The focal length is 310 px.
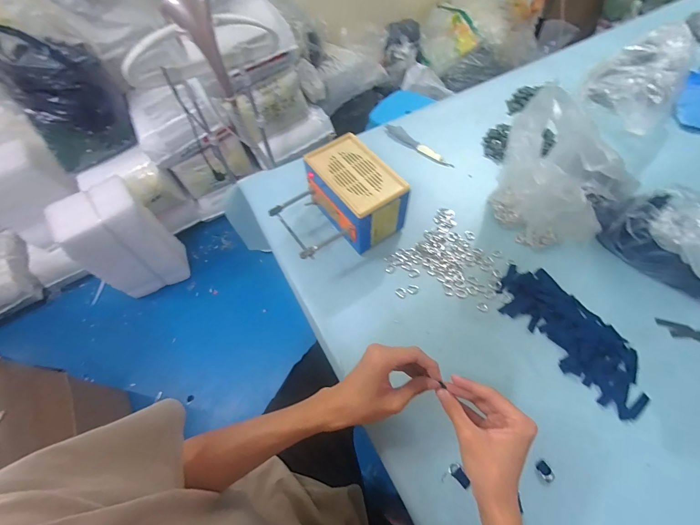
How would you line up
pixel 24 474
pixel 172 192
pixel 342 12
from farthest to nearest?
pixel 342 12, pixel 172 192, pixel 24 474

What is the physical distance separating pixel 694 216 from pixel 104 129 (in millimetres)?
1777

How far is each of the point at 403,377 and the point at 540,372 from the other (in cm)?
22.5

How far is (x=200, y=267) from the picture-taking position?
1.541 meters

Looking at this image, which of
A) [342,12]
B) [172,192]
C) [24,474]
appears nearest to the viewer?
[24,474]

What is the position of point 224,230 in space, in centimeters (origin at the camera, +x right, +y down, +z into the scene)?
(-65.2, -16.5, 163.8)

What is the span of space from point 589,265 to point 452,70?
1656mm

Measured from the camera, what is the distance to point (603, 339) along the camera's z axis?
19.06 inches

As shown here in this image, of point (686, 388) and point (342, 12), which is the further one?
point (342, 12)

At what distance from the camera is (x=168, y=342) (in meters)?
1.335

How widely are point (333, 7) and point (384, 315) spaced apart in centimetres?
188.0

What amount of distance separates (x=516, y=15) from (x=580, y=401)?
6.933 ft

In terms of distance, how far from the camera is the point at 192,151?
1357 millimetres

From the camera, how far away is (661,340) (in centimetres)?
49.3

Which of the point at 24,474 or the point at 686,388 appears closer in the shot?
the point at 24,474

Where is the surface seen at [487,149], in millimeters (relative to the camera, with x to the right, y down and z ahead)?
(327, -269, 749)

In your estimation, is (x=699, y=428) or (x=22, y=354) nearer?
(x=699, y=428)

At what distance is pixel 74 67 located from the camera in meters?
1.177

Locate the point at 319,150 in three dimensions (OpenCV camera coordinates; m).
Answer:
(-0.058, -0.213, 0.597)

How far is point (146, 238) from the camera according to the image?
1.227 metres

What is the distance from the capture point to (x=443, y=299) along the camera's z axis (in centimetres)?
55.1

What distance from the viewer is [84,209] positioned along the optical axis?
106.1 centimetres

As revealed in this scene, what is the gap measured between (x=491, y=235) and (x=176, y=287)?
1400 millimetres
